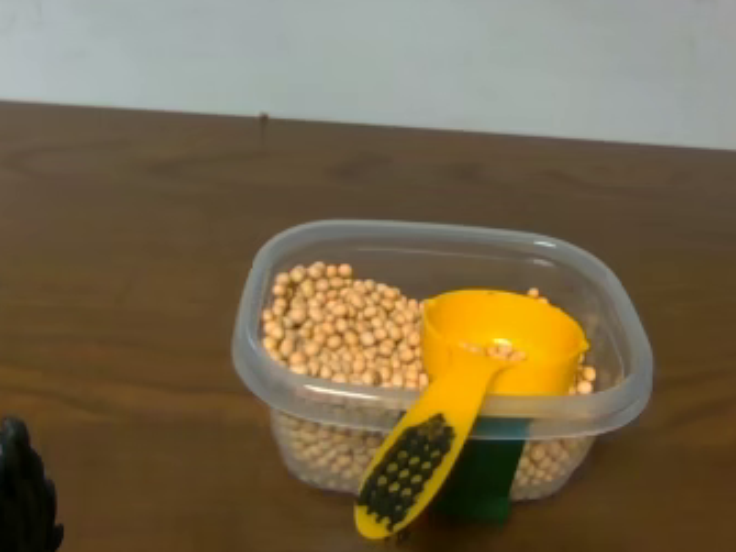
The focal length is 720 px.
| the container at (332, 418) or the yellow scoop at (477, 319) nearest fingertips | The container |
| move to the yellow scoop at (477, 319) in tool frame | Right 3.8 cm, down 9.1 cm, forward 19.7 cm |
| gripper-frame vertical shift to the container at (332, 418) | Down 8.2 cm |
